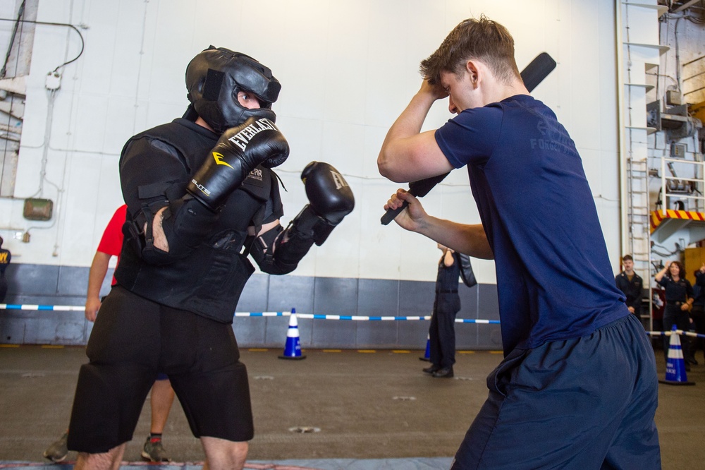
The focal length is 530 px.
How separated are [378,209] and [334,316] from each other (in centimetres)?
211

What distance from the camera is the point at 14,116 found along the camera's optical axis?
8172 mm

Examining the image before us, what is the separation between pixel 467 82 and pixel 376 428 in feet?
9.87

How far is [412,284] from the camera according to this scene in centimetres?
934

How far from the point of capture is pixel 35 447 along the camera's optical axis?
3.28 meters

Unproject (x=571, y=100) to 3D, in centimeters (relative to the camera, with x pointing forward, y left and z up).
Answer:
(1053, -435, 267)

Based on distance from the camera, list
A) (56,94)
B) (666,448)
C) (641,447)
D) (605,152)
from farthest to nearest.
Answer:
(605,152) > (56,94) > (666,448) > (641,447)

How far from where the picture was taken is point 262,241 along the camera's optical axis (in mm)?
2482

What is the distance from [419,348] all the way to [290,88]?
5001mm

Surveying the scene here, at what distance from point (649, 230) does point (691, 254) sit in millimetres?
1424

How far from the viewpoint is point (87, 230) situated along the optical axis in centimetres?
798

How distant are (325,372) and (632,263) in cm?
581

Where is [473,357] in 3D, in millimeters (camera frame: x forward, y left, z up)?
(8641, -1971, -1993)

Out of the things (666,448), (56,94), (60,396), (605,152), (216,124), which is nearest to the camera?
(216,124)

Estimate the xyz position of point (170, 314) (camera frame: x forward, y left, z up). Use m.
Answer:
(2.00, 0.69, -0.30)

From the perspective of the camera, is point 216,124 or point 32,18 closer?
point 216,124

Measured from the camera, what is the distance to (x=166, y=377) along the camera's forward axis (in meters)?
3.17

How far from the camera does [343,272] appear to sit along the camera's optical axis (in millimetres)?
9016

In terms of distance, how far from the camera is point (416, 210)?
6.81 feet

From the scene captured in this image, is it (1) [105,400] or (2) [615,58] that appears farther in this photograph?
(2) [615,58]

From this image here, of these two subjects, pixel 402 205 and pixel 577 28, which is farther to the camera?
pixel 577 28

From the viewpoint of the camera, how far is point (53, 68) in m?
7.99

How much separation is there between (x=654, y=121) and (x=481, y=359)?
7.38m
